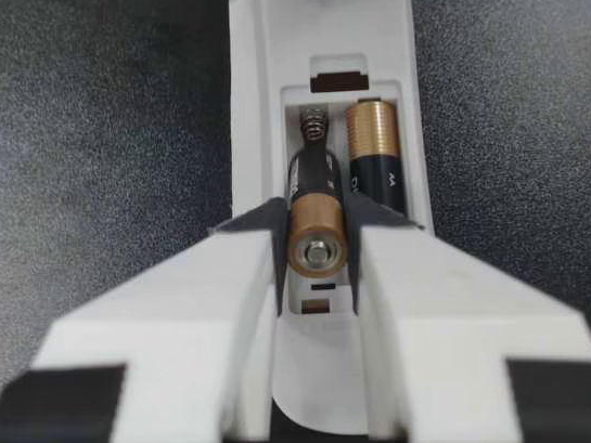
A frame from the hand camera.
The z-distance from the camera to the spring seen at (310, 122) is 18.8 centimetres.
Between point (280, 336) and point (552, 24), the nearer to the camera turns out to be point (280, 336).
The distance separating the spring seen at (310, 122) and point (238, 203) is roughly 3.2 centimetres.
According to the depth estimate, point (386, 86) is 18.6 centimetres from the camera.
